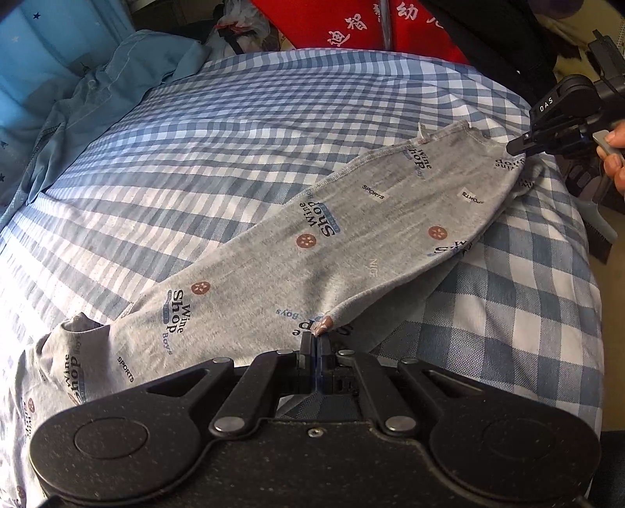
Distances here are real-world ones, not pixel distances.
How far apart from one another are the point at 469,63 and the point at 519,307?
57.5 cm

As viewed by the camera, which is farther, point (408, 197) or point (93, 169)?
point (93, 169)

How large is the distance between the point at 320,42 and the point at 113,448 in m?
0.743

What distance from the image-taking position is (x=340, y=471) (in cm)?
4.7

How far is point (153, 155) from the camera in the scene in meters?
0.419

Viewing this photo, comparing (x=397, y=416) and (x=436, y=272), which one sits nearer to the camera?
(x=397, y=416)

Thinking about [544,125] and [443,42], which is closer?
[544,125]

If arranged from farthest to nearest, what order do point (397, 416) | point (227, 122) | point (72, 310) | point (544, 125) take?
point (227, 122)
point (72, 310)
point (544, 125)
point (397, 416)

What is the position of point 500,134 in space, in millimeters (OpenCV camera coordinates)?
(244, -181, 299)

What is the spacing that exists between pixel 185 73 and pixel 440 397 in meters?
0.961

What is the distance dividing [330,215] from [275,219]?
49mm

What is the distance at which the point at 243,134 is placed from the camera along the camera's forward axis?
0.393 meters

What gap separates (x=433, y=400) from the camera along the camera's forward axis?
0.226 feet

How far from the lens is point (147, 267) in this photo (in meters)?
0.281

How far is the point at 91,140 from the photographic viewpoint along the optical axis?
58.2 cm

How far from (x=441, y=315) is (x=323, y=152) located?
9.25 inches

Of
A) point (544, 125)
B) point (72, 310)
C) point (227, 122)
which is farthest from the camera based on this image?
point (227, 122)

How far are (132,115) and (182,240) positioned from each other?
2.023 ft

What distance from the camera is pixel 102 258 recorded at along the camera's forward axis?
30.4cm

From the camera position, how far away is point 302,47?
0.555 meters

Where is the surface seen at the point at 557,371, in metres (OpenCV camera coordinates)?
(0.184, 0.077, 0.157)

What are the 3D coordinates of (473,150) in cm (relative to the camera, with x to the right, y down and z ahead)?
(18.4, -14.1, 28.7)

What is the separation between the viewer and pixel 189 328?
205 millimetres
